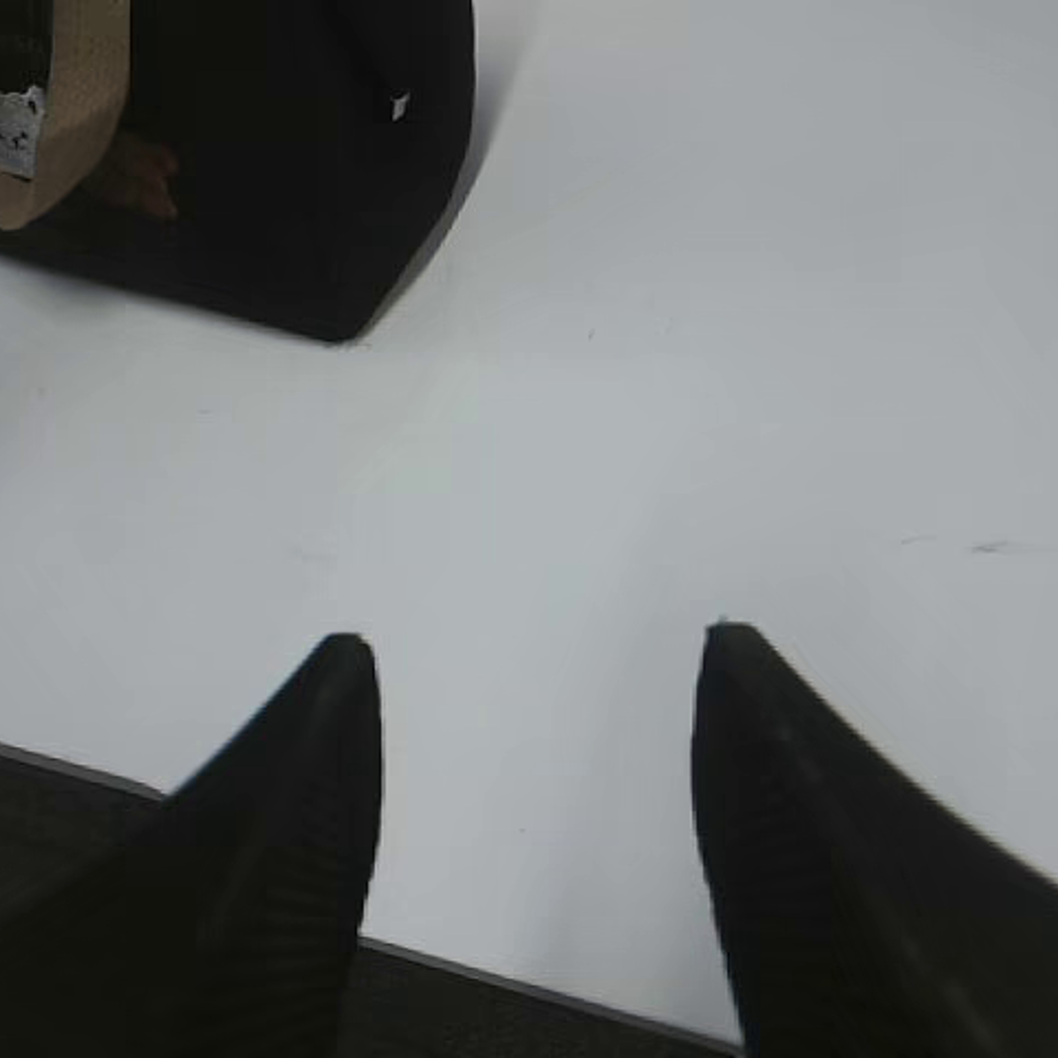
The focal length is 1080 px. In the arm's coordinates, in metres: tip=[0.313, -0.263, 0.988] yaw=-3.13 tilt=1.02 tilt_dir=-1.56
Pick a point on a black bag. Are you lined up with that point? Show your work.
Black bag: at (265, 155)
Spot straight below the gripper: (525, 1020)
Offset right in the picture: about -0.090 m
Offset up in the picture: about 0.263 m
Picture right, in the arm's axes = (cos(yaw), sin(yaw)) = (cos(-3.13), sin(-3.13)) = (-1.000, -0.012)
Picture up, in the arm's axes = (-sin(yaw), cos(yaw)) = (0.012, -1.000)
Move = offset right * picture right + offset up * picture up = -0.090 * (-1.000, -0.012) + 0.263 * (0.012, -1.000) = (0.093, -0.262) m
New position = tip + move = (0.313, -0.263) + (0.093, -0.262) = (0.406, -0.525) m
Length of the move = sqrt(0.093^2 + (-0.262)^2) = 0.278 m
Lined up (within 0.02 m)? 0.278 >= 0.02, so no
